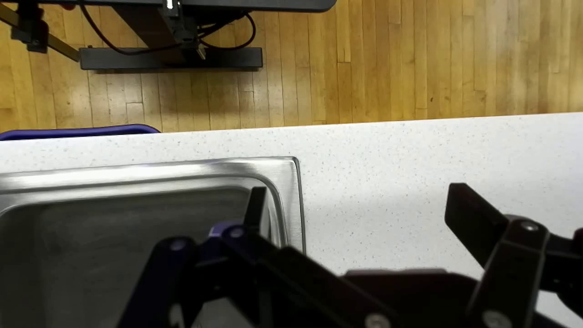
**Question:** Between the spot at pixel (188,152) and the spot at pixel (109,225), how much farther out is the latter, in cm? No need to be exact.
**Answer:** Depth difference is 9 cm.

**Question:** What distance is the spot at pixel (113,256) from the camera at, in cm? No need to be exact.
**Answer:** Maybe 54 cm.

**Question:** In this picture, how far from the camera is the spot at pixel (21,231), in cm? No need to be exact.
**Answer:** Depth: 48 cm.

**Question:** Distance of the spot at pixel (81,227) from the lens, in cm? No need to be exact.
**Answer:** 52 cm.

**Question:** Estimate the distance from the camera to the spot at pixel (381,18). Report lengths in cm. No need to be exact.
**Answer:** Maybe 140 cm.

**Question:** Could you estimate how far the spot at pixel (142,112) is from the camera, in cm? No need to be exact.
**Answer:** 127 cm or so.

